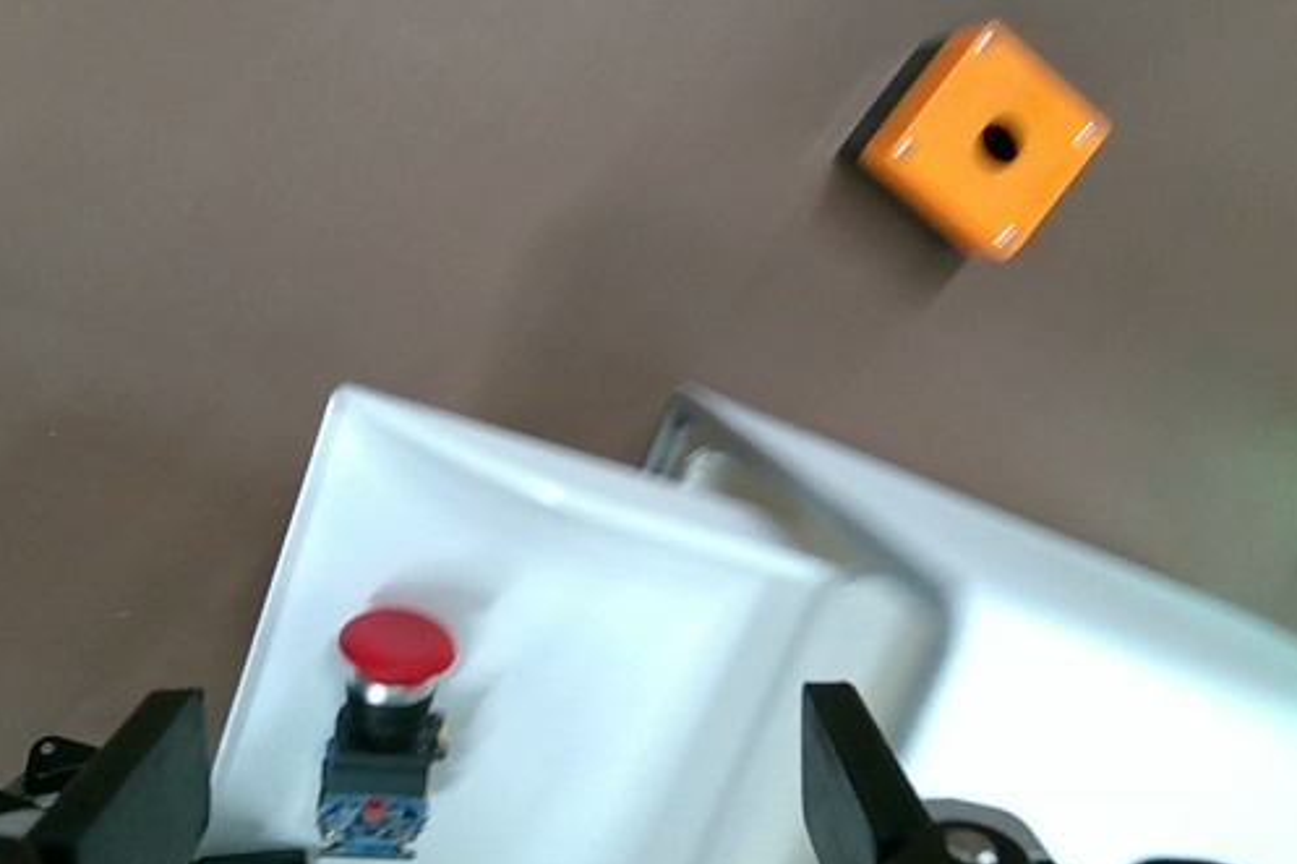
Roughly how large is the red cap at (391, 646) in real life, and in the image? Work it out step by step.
True size: about 4.0 cm
Endpoints: (340, 646), (455, 646)
Size in pixels = 455 - 340 = 115 px
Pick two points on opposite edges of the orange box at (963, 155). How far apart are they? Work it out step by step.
True size: about 8.3 cm
Endpoints: (919, 210), (1041, 59)
Size in pixels = sqrt((1041 - 919)^2 + (210 - 59)^2) = 194 px
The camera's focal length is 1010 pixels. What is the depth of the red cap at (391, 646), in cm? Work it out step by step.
Depth = focal length * true size / size in pixels = 1010 * 4.0 / 115 = 35.1 cm
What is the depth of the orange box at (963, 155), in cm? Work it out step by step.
Depth = focal length * true size / size in pixels = 1010 * 8.3 / 194 = 43.2 cm
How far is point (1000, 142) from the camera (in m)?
0.45
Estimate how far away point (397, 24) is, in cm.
46.7
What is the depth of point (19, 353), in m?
0.47
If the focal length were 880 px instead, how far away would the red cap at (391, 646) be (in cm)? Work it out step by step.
Depth = focal length * true size / size in pixels = 880 * 4.0 / 115 = 30.6 cm
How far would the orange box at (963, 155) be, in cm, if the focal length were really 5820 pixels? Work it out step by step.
Depth = focal length * true size / size in pixels = 5820 * 8.3 / 194 = 249.0 cm
